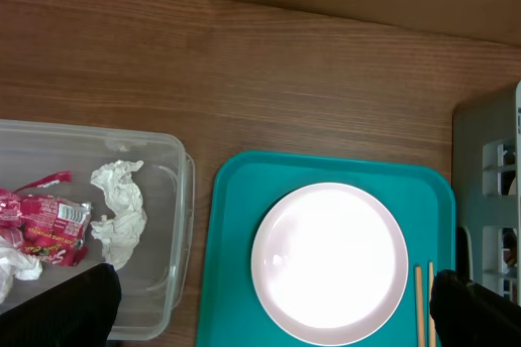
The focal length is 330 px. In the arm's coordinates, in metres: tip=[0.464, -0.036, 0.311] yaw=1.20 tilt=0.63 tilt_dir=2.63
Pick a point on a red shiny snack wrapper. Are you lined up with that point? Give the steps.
Red shiny snack wrapper: pixel (40, 222)
Going straight down, the gripper lands at: (249, 235)
Offset right in the image ≈ -0.234 m
Offset up in the image ≈ 0.013 m
Image right, in the arm's axes = (cos(yaw), sin(yaw)) = (cos(1.20), sin(1.20)) = (0.362, 0.932)
Image up, in the arm's axes = (-sin(yaw), cos(yaw)) = (-0.932, 0.362)
Move = offset right × image right + offset up × image up = -0.234 × (0.362, 0.932) + 0.013 × (-0.932, 0.362) = (-0.097, -0.213) m
New position = tip + move = (0.464, -0.036) + (-0.097, -0.213) = (0.367, -0.249) m
Distance to move = √((-0.097)² + (-0.213)²) = 0.234 m
Lined up (within 0.02 m)? 0.234 ≥ 0.02, so no
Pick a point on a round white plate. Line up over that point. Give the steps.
Round white plate: pixel (328, 254)
Going straight down, the gripper lands at: (249, 235)
Offset right in the image ≈ 0.096 m
Offset up in the image ≈ -0.022 m
Image right, in the arm's axes = (cos(yaw), sin(yaw)) = (cos(1.20), sin(1.20)) = (0.362, 0.932)
Image up, in the arm's axes = (-sin(yaw), cos(yaw)) = (-0.932, 0.362)
Move = offset right × image right + offset up × image up = 0.096 × (0.362, 0.932) + (-0.022) × (-0.932, 0.362) = (0.055, 0.082) m
New position = tip + move = (0.464, -0.036) + (0.055, 0.082) = (0.519, 0.046) m
Distance to move = √(0.055² + 0.082²) = 0.099 m
Lined up already (within 0.02 m)? 0.099 ≥ 0.02, so no
